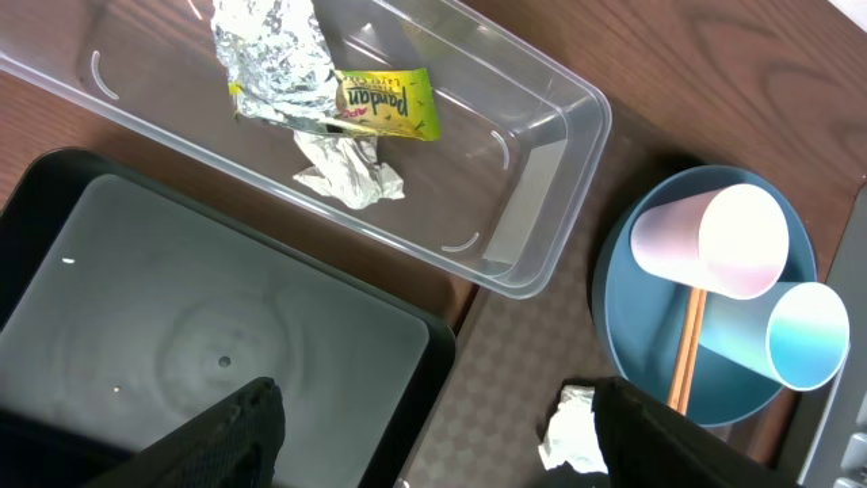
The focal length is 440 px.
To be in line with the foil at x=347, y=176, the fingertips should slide 2.2 inches left.
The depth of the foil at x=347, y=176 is 10.9 inches.
